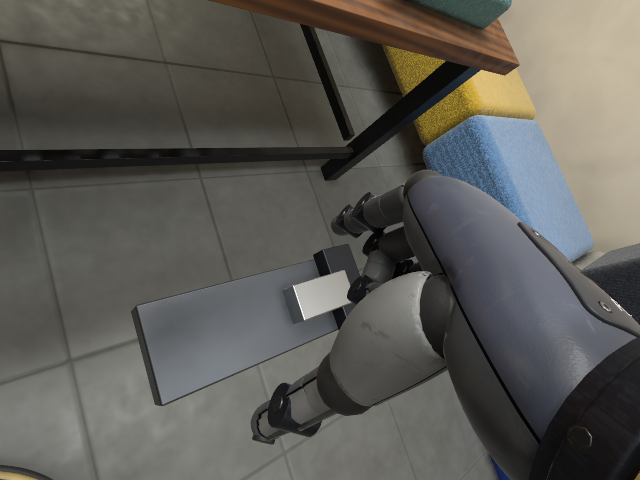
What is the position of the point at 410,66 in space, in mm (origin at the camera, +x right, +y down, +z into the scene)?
(469, -899, 1880)

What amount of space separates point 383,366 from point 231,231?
129.7cm

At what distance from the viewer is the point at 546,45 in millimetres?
2218

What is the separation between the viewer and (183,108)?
140.3 cm

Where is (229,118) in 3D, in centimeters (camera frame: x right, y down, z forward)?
(-37.7, -50.6, 151.1)

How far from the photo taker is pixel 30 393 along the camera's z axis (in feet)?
2.950

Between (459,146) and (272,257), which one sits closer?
(272,257)

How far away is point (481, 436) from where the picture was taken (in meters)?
0.078

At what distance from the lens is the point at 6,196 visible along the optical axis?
100.0cm

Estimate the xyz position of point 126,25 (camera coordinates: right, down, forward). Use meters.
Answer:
(-0.736, -0.816, 1.380)

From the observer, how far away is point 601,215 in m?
2.150

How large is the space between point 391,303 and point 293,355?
1300 millimetres

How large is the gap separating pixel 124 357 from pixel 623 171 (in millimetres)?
2579

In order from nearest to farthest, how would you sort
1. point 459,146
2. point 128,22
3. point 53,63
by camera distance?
point 53,63
point 128,22
point 459,146

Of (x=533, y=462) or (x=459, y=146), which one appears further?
(x=459, y=146)

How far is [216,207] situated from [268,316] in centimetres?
107.4

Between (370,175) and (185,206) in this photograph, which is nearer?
(185,206)

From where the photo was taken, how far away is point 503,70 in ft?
3.597

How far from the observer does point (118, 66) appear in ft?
4.293

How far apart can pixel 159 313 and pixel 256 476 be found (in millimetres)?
1076

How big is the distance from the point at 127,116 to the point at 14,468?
3.423 feet

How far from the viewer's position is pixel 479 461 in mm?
1681

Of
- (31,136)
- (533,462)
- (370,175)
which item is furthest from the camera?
(370,175)
